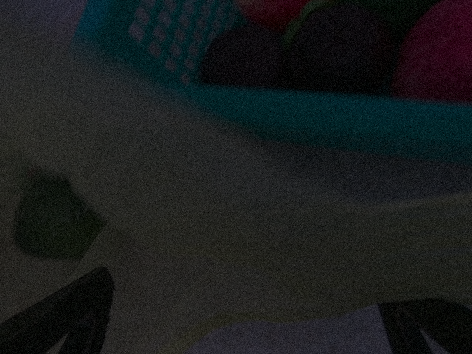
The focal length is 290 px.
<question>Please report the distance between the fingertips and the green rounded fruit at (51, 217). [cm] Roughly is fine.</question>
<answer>16</answer>
